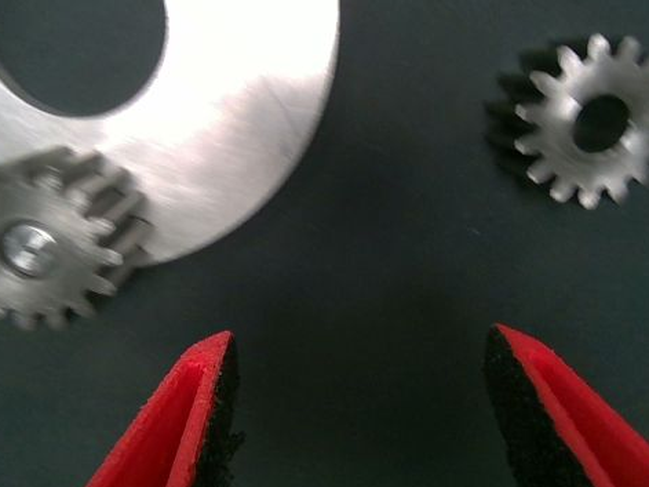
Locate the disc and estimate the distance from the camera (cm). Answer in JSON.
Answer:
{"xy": [230, 86], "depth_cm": 13.9}

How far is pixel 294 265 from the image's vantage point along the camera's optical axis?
160 millimetres

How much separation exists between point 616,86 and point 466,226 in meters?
0.054

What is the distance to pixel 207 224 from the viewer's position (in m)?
0.150

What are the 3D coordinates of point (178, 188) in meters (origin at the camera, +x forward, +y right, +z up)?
(0.147, -0.041, 0.015)

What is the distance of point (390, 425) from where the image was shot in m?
0.178

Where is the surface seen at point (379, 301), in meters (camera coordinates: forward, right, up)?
(0.165, 0.017, -0.018)

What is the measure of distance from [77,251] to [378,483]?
126 mm

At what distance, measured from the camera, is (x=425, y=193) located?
6.10 inches

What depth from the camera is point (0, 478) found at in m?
0.179

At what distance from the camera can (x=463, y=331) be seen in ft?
0.553

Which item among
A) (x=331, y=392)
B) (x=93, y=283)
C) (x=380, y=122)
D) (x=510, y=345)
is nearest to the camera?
(x=510, y=345)

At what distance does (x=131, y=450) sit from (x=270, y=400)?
107 millimetres

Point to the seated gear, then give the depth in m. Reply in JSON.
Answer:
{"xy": [37, 242], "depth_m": 0.123}

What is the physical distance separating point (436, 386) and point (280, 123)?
3.83 inches

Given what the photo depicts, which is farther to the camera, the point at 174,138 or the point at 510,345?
the point at 174,138

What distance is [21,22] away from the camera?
13.6 cm

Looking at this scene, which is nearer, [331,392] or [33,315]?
[33,315]

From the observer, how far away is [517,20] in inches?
5.59
